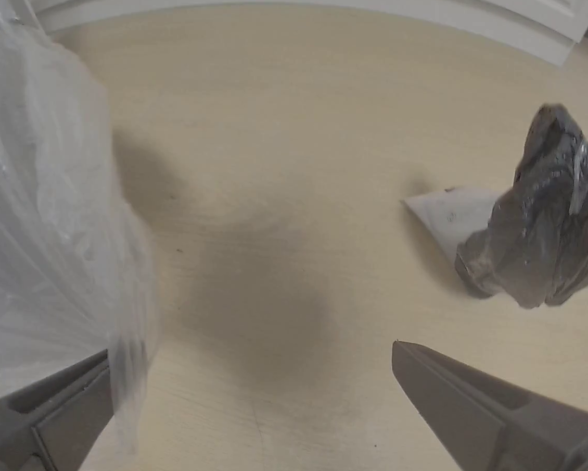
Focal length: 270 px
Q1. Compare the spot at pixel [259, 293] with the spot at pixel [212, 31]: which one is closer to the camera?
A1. spot at pixel [259, 293]

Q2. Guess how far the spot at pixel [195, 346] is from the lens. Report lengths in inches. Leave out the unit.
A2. 8.0

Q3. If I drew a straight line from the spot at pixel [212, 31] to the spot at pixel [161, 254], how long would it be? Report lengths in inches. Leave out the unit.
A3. 18.0

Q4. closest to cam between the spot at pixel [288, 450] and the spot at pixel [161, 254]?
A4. spot at pixel [288, 450]

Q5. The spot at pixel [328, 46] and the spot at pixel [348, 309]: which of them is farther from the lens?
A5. spot at pixel [328, 46]

